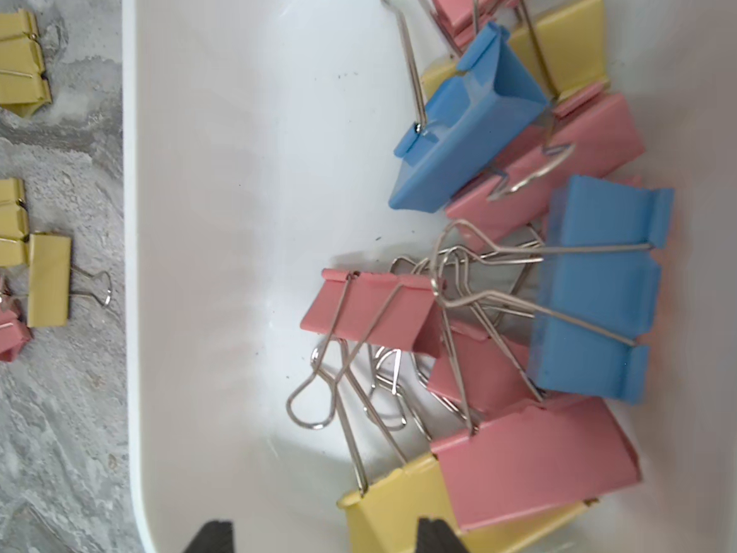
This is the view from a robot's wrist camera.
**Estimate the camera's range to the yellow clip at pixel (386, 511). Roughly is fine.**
~0.15 m

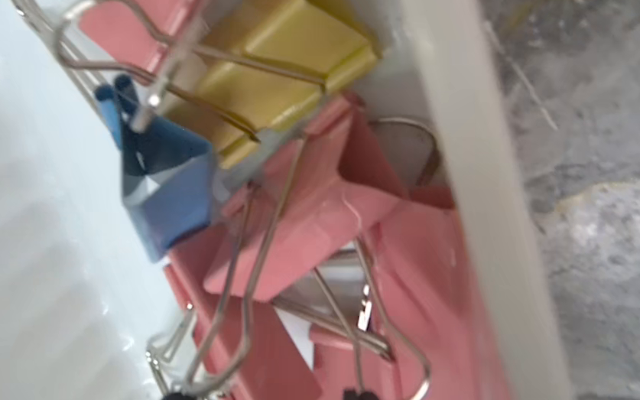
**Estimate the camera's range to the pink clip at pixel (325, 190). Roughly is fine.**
~0.11 m

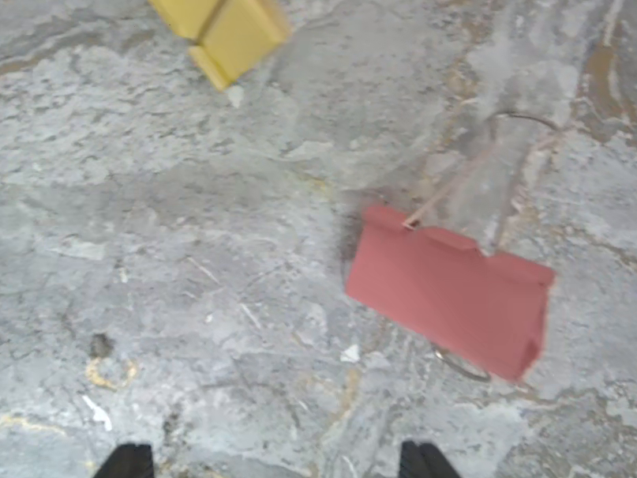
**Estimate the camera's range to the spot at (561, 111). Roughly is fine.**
~0.18 m

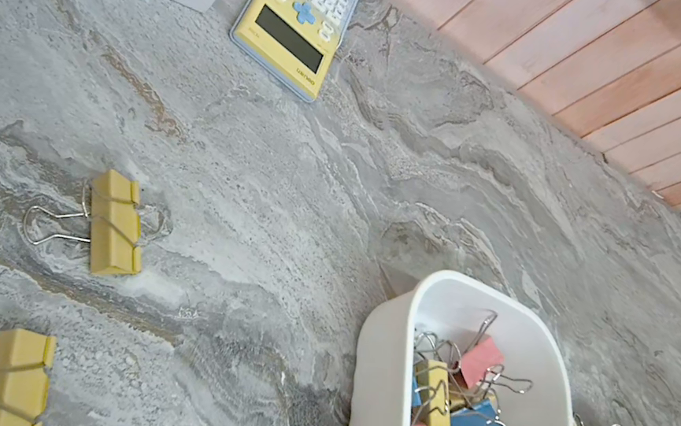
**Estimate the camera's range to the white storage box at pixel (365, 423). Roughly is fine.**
~0.33 m

